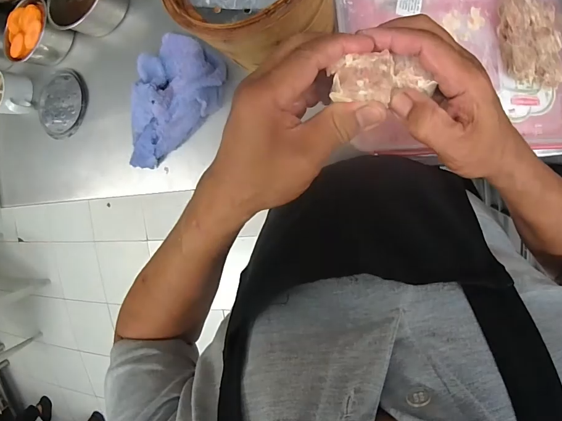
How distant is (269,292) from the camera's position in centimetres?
25.8

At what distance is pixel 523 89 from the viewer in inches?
14.93

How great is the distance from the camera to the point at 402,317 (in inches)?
8.17

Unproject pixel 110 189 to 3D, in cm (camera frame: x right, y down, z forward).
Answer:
(-27.3, -3.0, 56.5)

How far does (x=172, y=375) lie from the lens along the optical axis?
0.894 ft

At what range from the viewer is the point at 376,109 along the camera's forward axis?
0.219m

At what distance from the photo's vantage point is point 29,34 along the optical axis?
473 mm

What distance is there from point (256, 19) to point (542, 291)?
0.293 m

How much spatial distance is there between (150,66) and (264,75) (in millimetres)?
356

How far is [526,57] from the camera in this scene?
34.0 cm

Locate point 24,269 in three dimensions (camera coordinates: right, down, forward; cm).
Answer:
(-135.6, 34.1, 166.2)

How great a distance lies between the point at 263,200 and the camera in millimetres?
241

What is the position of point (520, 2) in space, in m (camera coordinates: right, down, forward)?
(0.276, -0.236, 0.326)

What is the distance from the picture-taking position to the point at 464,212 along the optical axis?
0.287m

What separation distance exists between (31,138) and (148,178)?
27.8cm
